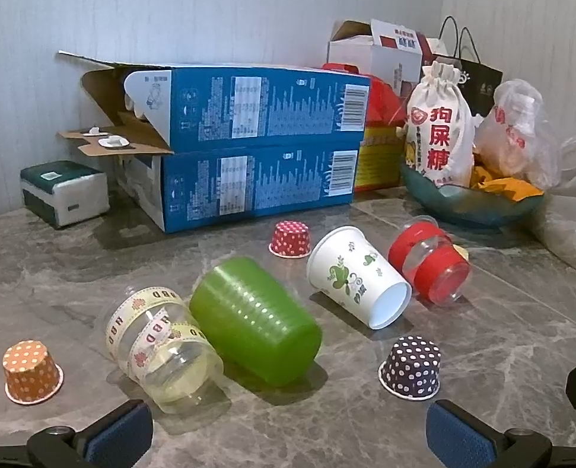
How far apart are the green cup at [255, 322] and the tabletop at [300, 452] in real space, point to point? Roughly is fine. 9 cm
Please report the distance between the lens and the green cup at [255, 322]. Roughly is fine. 30 cm
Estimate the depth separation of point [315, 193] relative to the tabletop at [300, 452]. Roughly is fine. 41 cm
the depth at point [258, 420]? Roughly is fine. 28 cm
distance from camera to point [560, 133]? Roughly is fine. 89 cm
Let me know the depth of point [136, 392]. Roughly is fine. 30 cm
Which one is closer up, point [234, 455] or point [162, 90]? point [234, 455]
